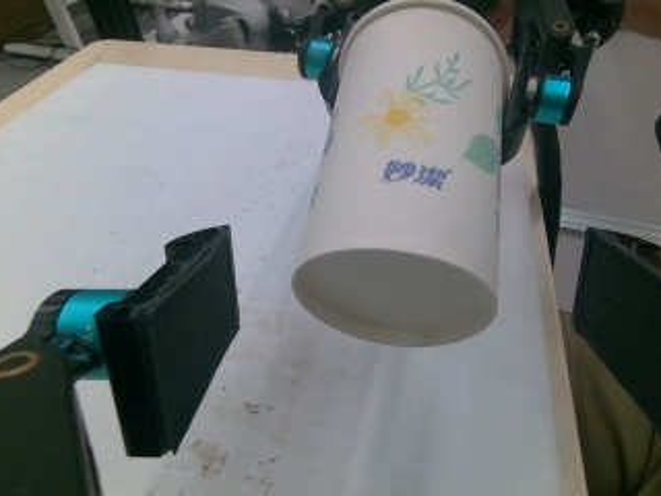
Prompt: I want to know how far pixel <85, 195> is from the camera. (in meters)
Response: 0.382 m

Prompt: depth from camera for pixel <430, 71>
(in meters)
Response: 0.124 m

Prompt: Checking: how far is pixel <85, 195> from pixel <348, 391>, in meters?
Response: 0.277 m

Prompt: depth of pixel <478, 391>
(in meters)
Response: 0.246 m

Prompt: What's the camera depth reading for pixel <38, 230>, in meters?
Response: 0.352 m

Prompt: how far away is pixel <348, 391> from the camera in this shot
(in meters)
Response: 0.249 m

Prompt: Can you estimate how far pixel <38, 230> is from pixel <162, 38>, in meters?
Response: 1.936 m

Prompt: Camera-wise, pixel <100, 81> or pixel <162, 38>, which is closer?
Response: pixel <100, 81>

